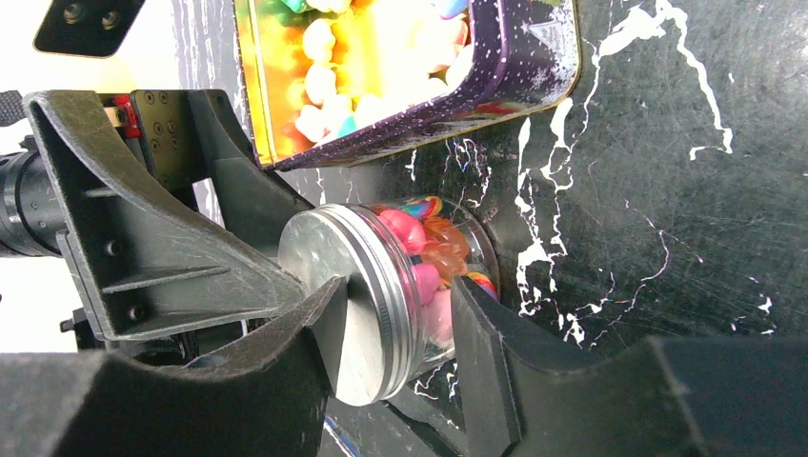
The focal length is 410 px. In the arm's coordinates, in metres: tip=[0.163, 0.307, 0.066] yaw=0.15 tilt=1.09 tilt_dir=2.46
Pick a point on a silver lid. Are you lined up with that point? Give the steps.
Silver lid: pixel (337, 243)
Going straight down, the gripper lands at: (399, 285)
Gap right in the image ≈ -0.017 m
Gap up in the image ≈ 0.015 m
Image right, in the arm's axes = (cos(yaw), sin(yaw)) = (cos(0.15), sin(0.15)) = (0.989, 0.149)
Image up, in the arm's axes = (-sin(yaw), cos(yaw)) = (-0.149, 0.989)
Move = gap right × image right + gap up × image up = -0.017 × (0.989, 0.149) + 0.015 × (-0.149, 0.989) = (-0.019, 0.012) m
Goal = tip + move = (0.163, 0.307) + (-0.019, 0.012) = (0.144, 0.319) m
Length of the move = √((-0.019)² + 0.012²) = 0.022 m
Lined up (within 0.02 m)? 0.022 ≥ 0.02, so no
